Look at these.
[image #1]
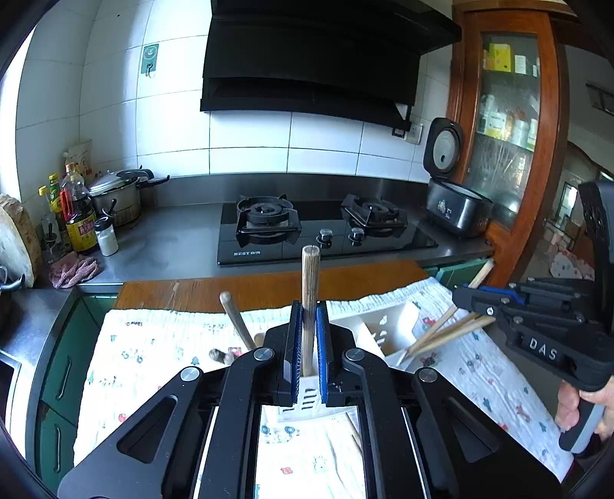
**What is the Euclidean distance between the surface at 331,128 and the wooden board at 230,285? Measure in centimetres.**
78.2 centimetres

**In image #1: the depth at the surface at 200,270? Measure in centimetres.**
53.5 centimetres

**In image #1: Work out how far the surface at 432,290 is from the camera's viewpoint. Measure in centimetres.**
52.9 centimetres

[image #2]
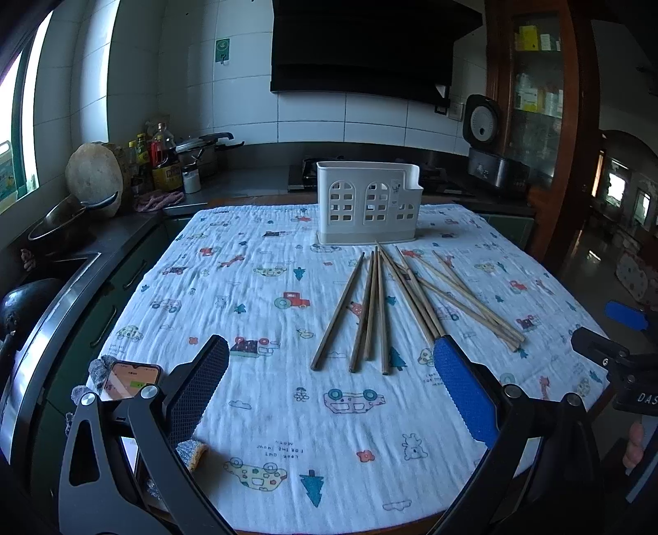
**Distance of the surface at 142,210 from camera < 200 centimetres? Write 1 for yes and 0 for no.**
1

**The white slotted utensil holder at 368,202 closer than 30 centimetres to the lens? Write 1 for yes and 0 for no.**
0

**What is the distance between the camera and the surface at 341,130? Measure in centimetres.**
113.6 centimetres

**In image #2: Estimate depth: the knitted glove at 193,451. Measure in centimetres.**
14.3 centimetres

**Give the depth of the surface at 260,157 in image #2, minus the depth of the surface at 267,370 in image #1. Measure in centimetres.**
104.8 centimetres

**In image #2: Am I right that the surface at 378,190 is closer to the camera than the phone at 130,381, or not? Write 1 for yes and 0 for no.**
0

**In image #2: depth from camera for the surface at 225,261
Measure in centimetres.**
40.6 centimetres

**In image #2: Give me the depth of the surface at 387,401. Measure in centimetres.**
20.9 centimetres

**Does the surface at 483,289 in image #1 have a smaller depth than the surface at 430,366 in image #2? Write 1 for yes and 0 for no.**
1

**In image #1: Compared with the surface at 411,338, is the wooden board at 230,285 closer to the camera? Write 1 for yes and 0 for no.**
0

